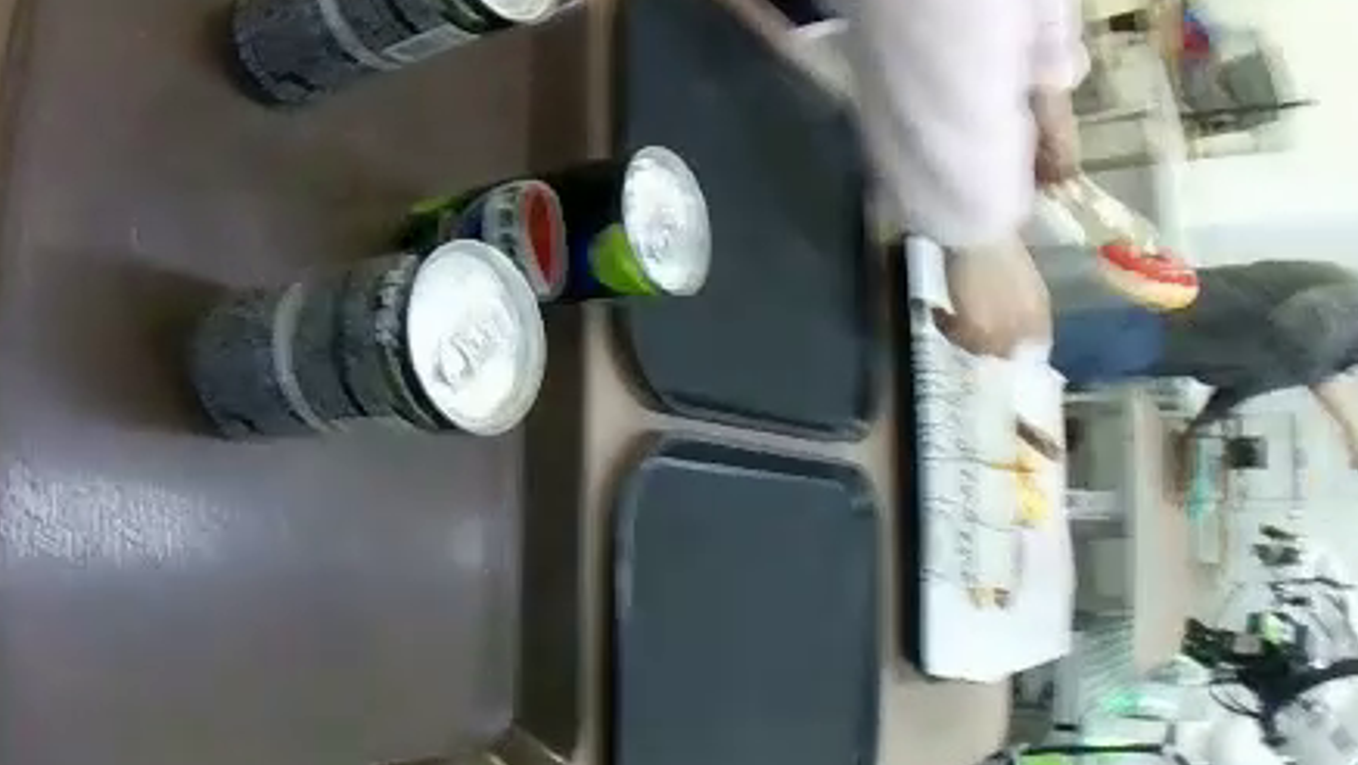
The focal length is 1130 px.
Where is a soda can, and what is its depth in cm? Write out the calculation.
Position in the image: (635, 209)
Edges: (622, 157), (643, 292)
Size in the image = √((643 − 622)² + (292 − 157)²) = 137 px
True size ≈ 4.7 cm
Distance from the camera = focal length × true size ÷ size in the image = 1130 × 4.7 ÷ 137 = 38.8 cm
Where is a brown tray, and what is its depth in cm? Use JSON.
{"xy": [209, 620], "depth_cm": 36.4}
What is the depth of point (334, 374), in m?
0.307
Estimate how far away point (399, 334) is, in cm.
28.7
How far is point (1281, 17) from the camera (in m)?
3.028
